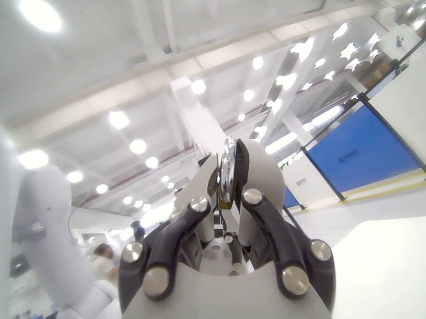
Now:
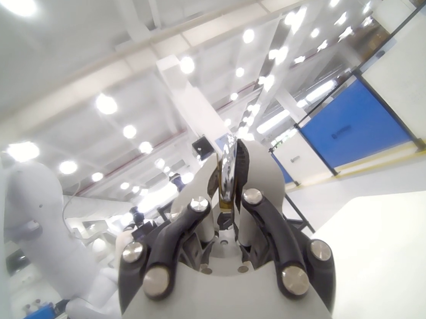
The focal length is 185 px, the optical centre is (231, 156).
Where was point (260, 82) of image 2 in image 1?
[268, 105]
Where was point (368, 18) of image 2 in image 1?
[374, 49]
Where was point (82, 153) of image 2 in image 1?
[90, 164]
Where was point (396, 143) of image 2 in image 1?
[404, 170]
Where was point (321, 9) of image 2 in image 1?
[328, 40]
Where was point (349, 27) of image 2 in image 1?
[355, 56]
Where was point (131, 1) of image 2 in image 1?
[151, 26]
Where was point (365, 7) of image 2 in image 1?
[371, 38]
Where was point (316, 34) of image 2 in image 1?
[323, 63]
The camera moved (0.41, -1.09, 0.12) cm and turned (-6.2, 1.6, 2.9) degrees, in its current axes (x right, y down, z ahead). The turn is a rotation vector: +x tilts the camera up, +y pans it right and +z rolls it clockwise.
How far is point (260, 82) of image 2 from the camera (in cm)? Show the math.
In image 1: (268, 105)
Lens distortion: small
Without the rotation = (268, 105) rotated by (6.2, -1.6, -2.9) degrees = (261, 81)
Shift in x = 261 - 260 = 1 px, too small to triangulate
Depth ~ 488.3 cm
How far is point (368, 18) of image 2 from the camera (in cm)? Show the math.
In image 1: (374, 49)
Lens distortion: too large to triangulate
Depth ~ 413.9 cm
